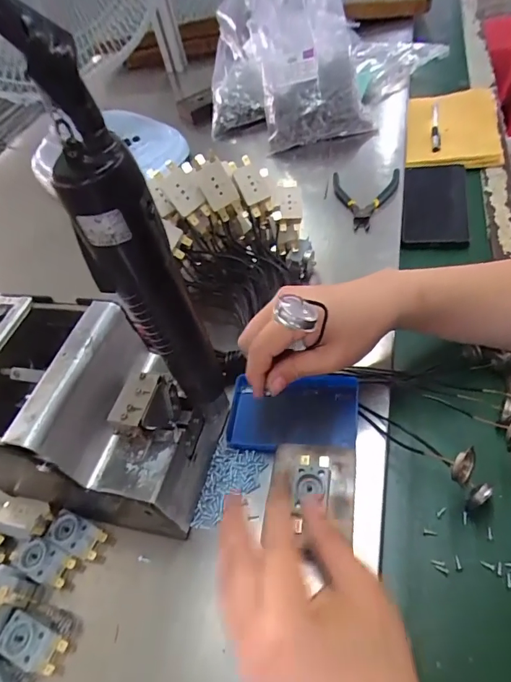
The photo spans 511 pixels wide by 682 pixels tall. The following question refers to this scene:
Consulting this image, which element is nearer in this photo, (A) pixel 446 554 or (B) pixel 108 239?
(B) pixel 108 239

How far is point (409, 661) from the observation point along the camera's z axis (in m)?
0.223

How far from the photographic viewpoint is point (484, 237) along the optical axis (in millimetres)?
541

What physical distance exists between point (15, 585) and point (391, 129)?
2.595ft

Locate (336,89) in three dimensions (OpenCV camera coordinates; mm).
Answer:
(123, -382, 664)

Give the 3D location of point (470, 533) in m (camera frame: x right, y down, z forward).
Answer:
(0.166, 0.149, 0.338)

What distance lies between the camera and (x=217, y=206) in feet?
1.316

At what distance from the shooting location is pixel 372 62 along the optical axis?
2.691 feet

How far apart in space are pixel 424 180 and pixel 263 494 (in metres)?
0.519

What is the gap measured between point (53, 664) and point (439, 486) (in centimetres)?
32.1

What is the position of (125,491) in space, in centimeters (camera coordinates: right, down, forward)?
(-8.9, 10.3, 30.1)

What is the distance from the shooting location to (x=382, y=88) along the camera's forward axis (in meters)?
0.779

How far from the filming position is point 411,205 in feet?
2.096

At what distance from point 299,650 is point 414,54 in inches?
38.79

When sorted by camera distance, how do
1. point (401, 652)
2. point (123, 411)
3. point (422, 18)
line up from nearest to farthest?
point (401, 652) < point (123, 411) < point (422, 18)

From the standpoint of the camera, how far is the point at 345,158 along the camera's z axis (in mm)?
740

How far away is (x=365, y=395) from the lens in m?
0.401

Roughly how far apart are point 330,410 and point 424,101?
63.9cm

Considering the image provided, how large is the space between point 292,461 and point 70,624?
20.3 centimetres

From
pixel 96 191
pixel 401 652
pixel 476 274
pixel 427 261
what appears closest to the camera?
pixel 96 191

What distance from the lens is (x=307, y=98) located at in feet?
2.291

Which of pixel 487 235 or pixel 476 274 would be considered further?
pixel 487 235

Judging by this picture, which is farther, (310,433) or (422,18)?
(422,18)
